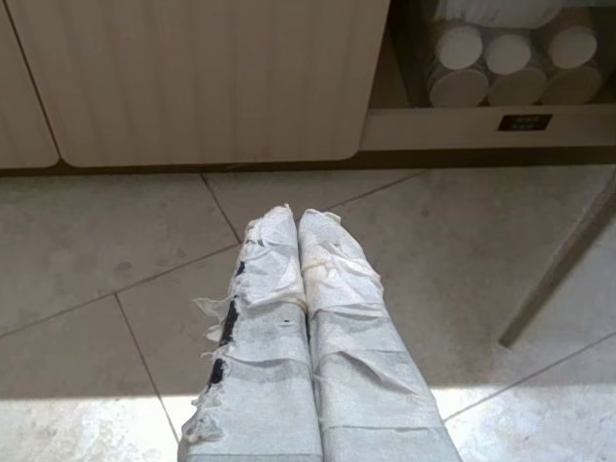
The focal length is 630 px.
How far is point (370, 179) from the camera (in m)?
0.982
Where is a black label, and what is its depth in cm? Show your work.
Pixel: (516, 123)
Edge pixels: (500, 122), (549, 122)
Size in pixels = 549 − 500 = 49 px
Actual size ≈ 7.2 cm
Distance = focal length × actual size / size in pixels = 630 × 7.2 / 49 = 92.6 cm
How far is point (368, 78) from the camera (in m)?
0.802
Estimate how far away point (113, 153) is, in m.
0.908
